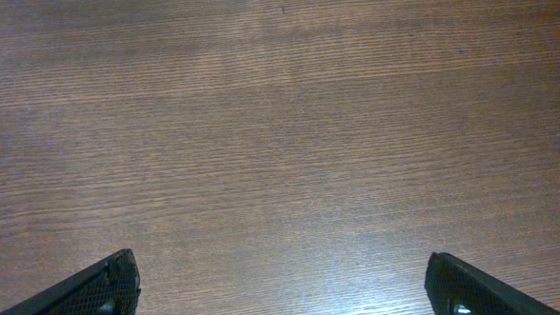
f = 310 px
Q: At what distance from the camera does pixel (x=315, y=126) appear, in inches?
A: approx. 11.0 in
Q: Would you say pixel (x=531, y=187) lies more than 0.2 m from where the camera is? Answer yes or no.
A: yes
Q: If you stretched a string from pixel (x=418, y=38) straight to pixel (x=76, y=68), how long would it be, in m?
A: approx. 0.311 m
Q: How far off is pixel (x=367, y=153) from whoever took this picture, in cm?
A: approx. 28.1 cm
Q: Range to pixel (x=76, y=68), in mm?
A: approx. 264 mm
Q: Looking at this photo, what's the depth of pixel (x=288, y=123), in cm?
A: approx. 27.7 cm
